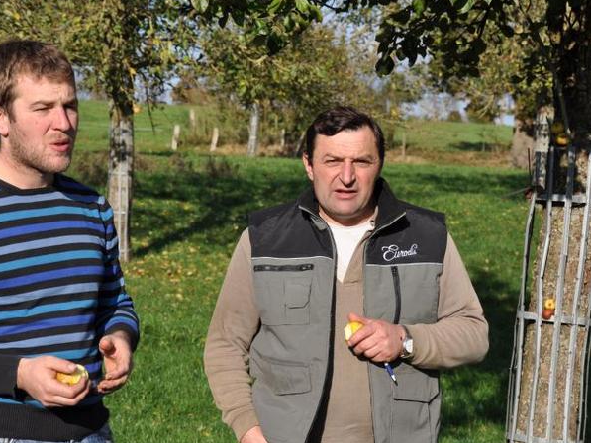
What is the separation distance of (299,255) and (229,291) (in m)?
0.31

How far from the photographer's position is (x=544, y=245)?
4.39 m

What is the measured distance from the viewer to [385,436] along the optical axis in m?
3.00

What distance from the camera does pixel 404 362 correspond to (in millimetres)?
3068

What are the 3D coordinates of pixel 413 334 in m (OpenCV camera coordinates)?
(0.39, 0.37, 3.01)

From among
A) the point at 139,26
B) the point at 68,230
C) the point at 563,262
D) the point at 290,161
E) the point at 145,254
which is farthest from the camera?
the point at 290,161

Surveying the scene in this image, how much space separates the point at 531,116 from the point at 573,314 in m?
23.6

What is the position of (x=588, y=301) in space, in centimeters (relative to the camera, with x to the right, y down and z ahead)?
(142, 39, 441)

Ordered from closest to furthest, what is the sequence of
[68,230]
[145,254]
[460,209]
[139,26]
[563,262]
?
[68,230]
[563,262]
[139,26]
[145,254]
[460,209]

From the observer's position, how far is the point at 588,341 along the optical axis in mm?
4554

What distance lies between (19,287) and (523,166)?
36.3 metres

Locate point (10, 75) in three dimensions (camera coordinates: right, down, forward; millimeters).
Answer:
(-829, -425, 2655)

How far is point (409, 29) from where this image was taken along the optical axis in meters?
5.09

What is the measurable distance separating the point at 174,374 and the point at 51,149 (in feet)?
17.7

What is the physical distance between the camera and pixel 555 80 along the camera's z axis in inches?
173

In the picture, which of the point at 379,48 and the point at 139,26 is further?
the point at 139,26

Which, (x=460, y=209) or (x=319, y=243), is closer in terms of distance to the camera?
(x=319, y=243)

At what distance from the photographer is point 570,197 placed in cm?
433

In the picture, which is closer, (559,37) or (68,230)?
(68,230)

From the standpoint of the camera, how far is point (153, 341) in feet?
29.5

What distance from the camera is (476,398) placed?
7.58 meters

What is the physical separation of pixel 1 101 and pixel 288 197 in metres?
18.3

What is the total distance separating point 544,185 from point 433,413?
1.77 meters
